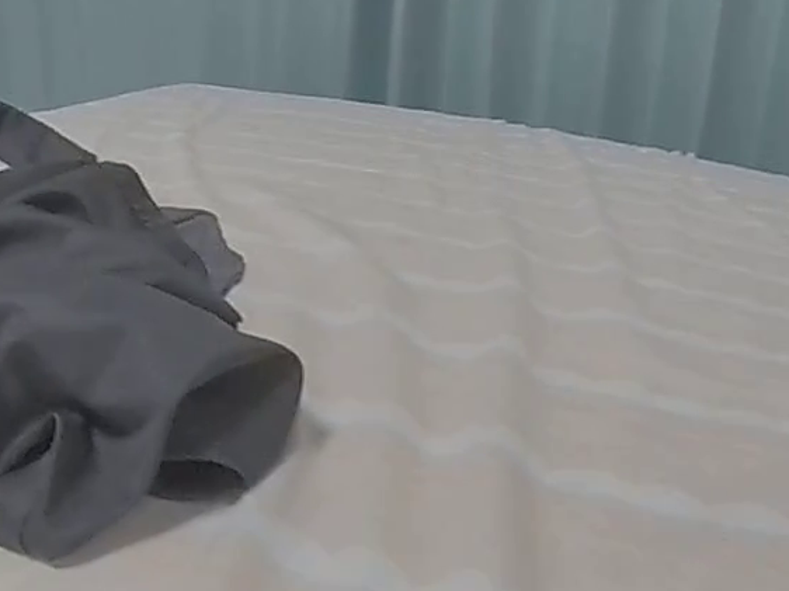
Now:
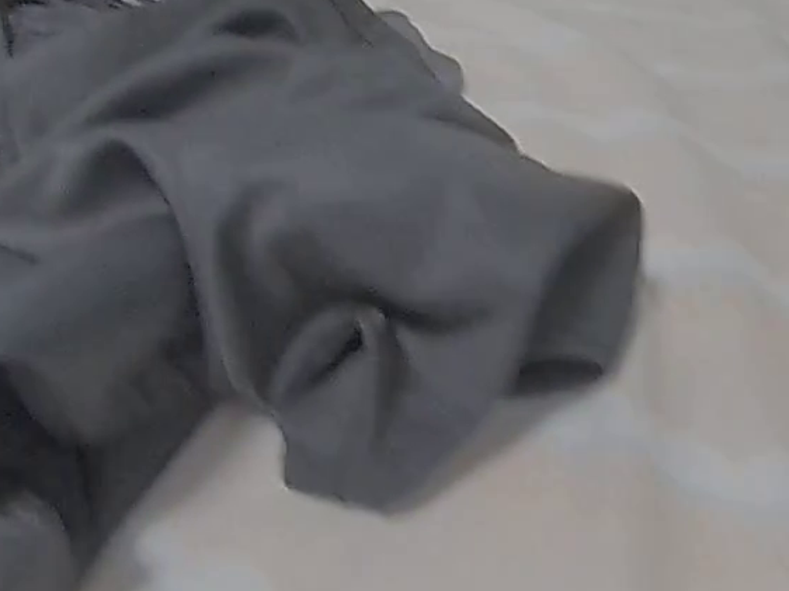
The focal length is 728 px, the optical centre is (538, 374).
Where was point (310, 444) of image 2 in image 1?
[9, 507]
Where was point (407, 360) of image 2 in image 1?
[94, 454]
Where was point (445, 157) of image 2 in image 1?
[142, 308]
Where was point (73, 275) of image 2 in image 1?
out of view
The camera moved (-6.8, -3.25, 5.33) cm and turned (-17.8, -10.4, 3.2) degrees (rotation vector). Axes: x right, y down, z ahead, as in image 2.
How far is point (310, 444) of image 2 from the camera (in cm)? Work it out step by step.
Same point in image 1: (9, 507)
Lens distortion: too large to triangulate
Depth ~ 16.6 cm
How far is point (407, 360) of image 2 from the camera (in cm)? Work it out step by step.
Same point in image 1: (94, 454)
Lens distortion: too large to triangulate
Depth ~ 16.4 cm
